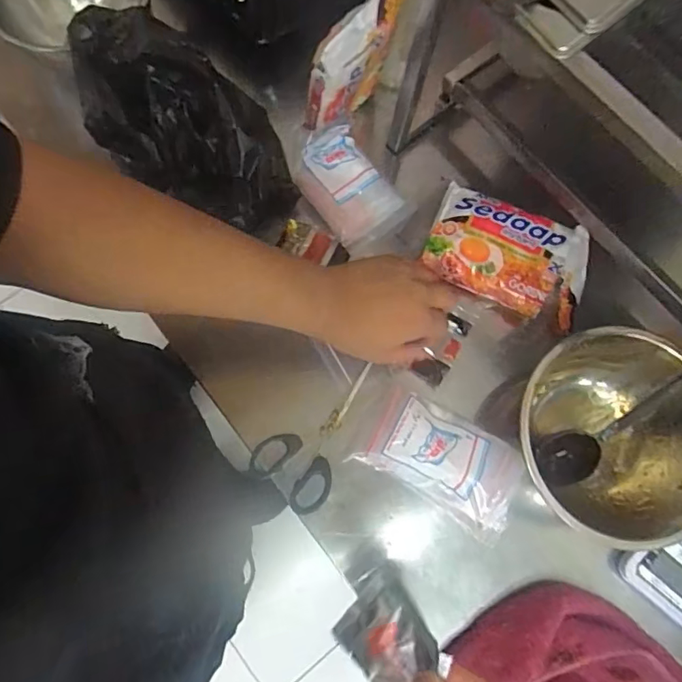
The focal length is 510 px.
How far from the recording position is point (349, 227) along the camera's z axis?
1.675 ft

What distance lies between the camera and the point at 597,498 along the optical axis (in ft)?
1.507

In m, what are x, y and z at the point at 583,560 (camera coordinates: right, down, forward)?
(0.244, 0.222, 0.516)

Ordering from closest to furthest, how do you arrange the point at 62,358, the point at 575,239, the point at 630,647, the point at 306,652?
the point at 62,358
the point at 630,647
the point at 575,239
the point at 306,652

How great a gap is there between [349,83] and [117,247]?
267mm

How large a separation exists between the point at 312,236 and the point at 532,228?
214 millimetres

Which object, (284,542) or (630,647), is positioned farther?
(284,542)

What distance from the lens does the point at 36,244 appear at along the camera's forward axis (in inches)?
11.48

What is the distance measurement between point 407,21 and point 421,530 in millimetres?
459

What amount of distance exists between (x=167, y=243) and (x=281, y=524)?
1.103m

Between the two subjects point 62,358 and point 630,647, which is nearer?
point 62,358

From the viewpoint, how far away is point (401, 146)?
1.794 feet

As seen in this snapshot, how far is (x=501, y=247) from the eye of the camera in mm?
489

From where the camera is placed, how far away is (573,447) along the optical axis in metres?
0.467

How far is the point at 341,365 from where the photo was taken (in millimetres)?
490

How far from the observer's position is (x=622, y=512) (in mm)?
448

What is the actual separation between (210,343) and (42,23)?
36.8 cm

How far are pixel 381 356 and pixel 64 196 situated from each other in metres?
0.264

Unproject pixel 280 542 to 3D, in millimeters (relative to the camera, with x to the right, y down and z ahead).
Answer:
(-152, 507, 1288)

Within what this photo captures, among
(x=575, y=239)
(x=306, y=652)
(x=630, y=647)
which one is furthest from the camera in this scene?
(x=306, y=652)

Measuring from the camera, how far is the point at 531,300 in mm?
483

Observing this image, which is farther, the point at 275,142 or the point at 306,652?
the point at 306,652

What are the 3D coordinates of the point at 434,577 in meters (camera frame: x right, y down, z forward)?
(0.083, 0.211, 0.456)
